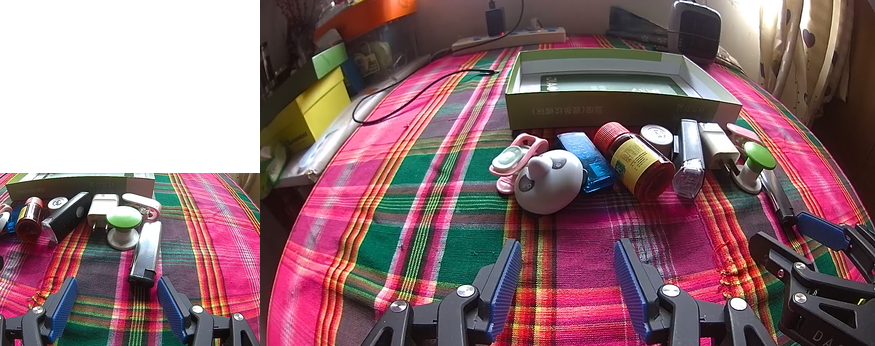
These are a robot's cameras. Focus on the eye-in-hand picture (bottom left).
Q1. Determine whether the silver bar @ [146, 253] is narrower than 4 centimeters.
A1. yes

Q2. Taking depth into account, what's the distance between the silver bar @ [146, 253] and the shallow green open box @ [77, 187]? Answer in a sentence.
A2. Measured in 3D, the distance from the silver bar @ [146, 253] to the shallow green open box @ [77, 187] is 13.5 centimeters.

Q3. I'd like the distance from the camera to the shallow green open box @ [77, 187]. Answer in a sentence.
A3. From the lens, the shallow green open box @ [77, 187] is about 19.8 centimeters away.

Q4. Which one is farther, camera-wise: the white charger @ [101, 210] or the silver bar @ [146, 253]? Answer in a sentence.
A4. Checking the white charger @ [101, 210] against the silver bar @ [146, 253], the farther from the camera turns out to be the white charger.

